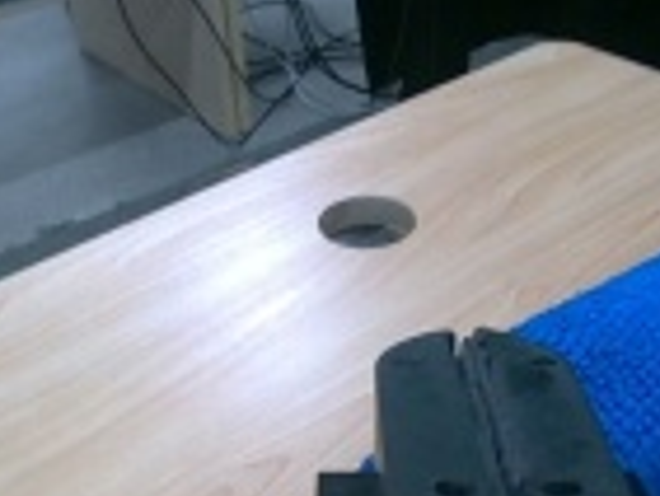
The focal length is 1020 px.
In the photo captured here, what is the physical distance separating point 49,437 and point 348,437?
11.9cm

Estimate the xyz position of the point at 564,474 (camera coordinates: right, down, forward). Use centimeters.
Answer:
(1.9, 1.8, 8.0)

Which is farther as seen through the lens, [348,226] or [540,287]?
[348,226]

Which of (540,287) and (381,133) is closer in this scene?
(540,287)

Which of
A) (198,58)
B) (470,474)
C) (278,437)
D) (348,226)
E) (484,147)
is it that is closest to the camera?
(470,474)

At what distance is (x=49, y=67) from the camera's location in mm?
2150

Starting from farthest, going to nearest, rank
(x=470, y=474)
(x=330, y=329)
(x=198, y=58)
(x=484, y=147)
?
(x=198, y=58) → (x=484, y=147) → (x=330, y=329) → (x=470, y=474)

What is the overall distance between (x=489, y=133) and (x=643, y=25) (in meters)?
0.965

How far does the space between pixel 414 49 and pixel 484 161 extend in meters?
1.180

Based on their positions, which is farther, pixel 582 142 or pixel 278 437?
pixel 582 142

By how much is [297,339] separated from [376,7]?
4.469 feet

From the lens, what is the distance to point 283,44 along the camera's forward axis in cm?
214.5

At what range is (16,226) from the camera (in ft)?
5.410

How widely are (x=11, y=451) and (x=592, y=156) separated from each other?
346mm

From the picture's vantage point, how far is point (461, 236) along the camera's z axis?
505mm

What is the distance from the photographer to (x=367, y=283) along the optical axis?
0.476 metres

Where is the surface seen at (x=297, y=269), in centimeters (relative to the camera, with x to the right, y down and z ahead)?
(-1.5, 1.1, 48.9)

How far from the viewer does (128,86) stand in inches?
81.63

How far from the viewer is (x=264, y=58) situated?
2.092 meters

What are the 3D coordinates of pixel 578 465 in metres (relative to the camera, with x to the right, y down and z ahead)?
(0.020, 0.018, 0.081)

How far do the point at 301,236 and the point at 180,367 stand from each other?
4.30 inches

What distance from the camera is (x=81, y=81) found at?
2.092 meters

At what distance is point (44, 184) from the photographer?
5.772 feet
